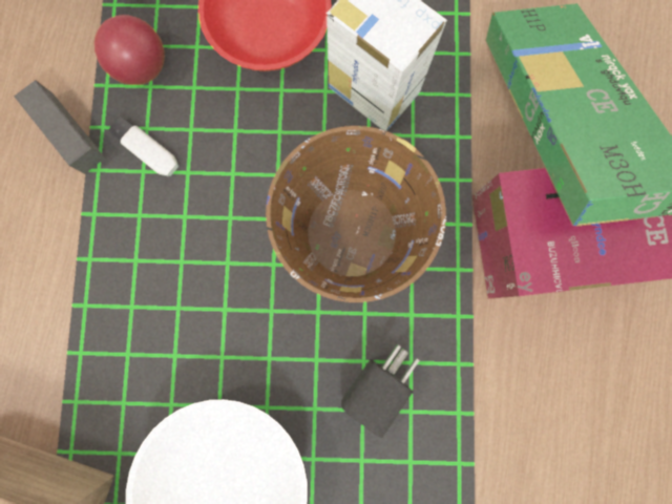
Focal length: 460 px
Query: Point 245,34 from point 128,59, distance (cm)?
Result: 7.7
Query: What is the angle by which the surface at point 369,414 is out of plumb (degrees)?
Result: 90
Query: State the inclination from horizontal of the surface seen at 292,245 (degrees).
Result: 75
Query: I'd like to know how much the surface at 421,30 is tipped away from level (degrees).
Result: 0
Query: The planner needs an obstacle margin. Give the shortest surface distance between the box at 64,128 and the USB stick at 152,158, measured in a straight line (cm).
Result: 1.3
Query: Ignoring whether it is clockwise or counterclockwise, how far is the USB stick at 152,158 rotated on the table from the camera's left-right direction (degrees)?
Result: 39
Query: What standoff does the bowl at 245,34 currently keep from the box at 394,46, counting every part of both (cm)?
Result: 1.5
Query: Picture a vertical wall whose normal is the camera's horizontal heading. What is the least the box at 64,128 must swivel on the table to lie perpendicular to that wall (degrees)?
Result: 40
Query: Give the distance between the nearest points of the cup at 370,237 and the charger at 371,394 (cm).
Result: 3.6
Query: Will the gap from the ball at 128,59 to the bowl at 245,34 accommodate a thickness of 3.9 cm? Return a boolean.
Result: false
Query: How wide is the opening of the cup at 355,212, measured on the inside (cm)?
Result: 8.5
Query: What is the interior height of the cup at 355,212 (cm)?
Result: 6.0
